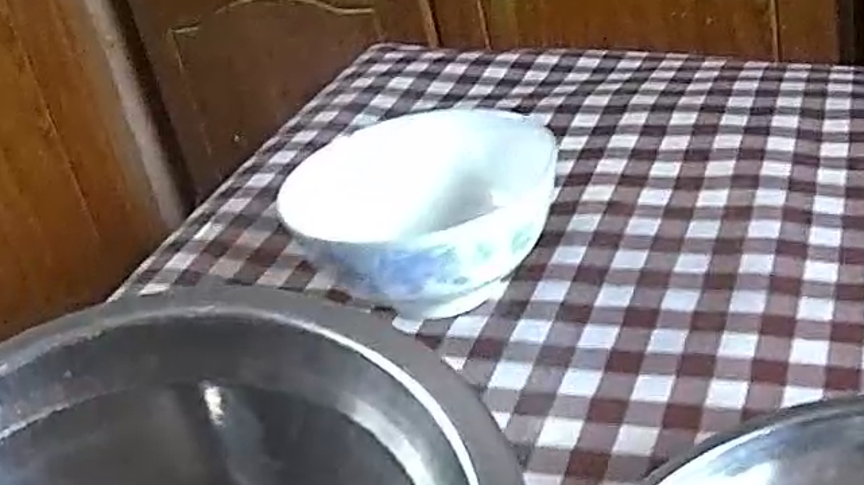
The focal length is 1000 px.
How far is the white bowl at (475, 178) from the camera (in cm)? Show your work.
Actual size ≈ 12.2 cm
Opposite edges: (279, 213), (546, 213)
Apparent size = 546 - 279 = 267 px
Depth = focal length * actual size / apparent size = 1000 * 12.2 / 267 = 45.7 cm
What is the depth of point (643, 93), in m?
0.62
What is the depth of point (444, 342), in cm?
45.3
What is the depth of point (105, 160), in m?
1.10
